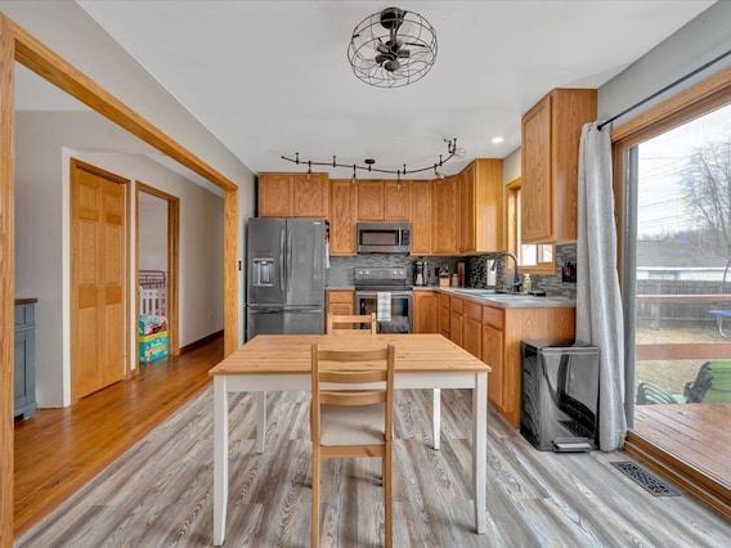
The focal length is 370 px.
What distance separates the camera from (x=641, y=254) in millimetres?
2402

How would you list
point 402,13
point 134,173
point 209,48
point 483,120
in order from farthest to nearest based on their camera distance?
point 134,173 → point 483,120 → point 209,48 → point 402,13

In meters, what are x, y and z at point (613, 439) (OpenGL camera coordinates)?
(1.58, -1.05, -2.36)

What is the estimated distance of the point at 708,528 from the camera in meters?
1.67

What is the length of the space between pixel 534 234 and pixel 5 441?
3.24 metres

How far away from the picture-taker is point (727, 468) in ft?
6.13

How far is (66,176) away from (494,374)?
12.5ft

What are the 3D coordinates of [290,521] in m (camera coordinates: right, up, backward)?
(-0.35, -1.14, -1.69)

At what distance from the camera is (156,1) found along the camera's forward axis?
1.72 metres

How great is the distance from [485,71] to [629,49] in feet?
2.59

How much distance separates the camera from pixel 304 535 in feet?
5.25

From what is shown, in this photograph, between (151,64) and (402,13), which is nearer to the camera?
(402,13)

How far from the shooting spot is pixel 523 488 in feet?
6.43

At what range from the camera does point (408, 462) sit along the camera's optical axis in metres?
2.20

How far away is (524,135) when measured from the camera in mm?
3044

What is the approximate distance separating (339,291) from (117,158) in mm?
2716

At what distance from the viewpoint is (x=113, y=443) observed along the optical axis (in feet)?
7.80

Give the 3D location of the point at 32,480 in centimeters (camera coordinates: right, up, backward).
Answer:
(-179, -111, -196)

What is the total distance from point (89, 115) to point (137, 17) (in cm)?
159

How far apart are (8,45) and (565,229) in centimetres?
311

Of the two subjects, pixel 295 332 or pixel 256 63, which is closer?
pixel 256 63

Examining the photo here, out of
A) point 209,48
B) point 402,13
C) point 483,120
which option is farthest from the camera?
point 483,120

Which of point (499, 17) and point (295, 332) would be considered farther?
point (295, 332)
